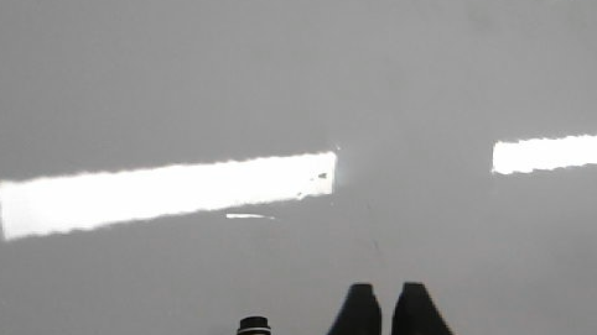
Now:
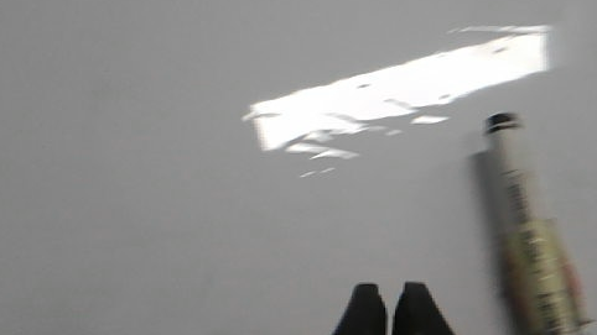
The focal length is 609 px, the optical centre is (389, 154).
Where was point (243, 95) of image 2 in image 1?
out of view
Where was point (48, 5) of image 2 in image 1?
out of view
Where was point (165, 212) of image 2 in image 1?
out of view
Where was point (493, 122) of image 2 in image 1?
[245, 324]
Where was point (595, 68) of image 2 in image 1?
[349, 272]
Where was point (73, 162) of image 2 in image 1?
out of view
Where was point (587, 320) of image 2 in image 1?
out of view
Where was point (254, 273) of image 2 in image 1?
out of view
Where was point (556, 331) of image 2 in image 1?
out of view
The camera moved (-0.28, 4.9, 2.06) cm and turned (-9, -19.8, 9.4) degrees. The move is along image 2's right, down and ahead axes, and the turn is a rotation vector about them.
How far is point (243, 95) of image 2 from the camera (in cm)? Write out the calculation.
Match in image 1: out of view, so can't triangulate
Depth by eye: about 26.7 cm
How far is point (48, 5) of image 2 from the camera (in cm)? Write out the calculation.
Match in image 1: out of view, so can't triangulate
Depth by eye: about 26.6 cm
